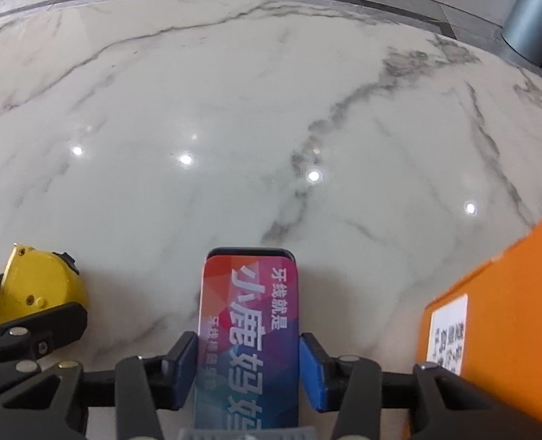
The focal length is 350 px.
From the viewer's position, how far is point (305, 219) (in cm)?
19.9

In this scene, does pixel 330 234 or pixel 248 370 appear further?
pixel 330 234

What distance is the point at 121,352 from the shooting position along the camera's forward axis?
0.158 meters

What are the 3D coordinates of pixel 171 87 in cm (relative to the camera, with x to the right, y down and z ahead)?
(-7.2, -10.0, 24.9)

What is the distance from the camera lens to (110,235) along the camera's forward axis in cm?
18.8

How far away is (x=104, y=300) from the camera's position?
0.559 ft

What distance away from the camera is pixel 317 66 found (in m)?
0.267

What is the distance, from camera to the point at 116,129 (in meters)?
0.227

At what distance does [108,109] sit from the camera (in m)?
0.237

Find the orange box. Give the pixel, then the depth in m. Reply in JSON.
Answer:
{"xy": [521, 317], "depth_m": 0.089}

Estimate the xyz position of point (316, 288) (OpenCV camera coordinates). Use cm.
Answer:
(2.3, 3.5, 18.0)

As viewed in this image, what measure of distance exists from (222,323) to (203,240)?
0.224 ft

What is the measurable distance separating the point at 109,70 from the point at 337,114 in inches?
7.32

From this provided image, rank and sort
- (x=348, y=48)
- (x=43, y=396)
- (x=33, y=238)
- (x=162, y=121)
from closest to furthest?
(x=43, y=396) → (x=33, y=238) → (x=162, y=121) → (x=348, y=48)

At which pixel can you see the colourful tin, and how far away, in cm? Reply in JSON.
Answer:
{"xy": [248, 332], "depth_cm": 12.9}

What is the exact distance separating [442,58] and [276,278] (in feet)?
0.938

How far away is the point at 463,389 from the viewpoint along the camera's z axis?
72mm

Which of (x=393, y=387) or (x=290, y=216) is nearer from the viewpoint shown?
(x=393, y=387)

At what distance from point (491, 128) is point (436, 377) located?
0.827 ft
